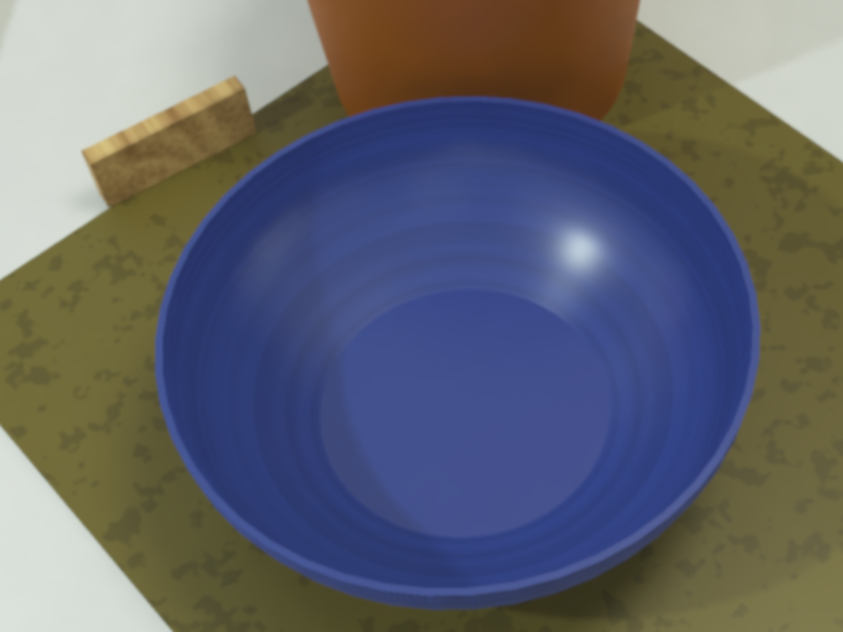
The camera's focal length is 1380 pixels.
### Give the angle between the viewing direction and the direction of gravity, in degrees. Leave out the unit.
36

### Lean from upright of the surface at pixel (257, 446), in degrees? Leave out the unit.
51

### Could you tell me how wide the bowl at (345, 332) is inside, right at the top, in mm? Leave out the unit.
175

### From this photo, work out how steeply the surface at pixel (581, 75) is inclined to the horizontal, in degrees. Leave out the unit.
85

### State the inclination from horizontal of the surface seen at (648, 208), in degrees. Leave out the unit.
64

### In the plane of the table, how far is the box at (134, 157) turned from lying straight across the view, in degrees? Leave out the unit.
32

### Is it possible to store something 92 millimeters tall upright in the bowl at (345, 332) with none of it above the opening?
no

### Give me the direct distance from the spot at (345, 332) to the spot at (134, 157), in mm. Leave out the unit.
107

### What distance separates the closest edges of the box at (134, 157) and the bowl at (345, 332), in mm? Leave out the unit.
66

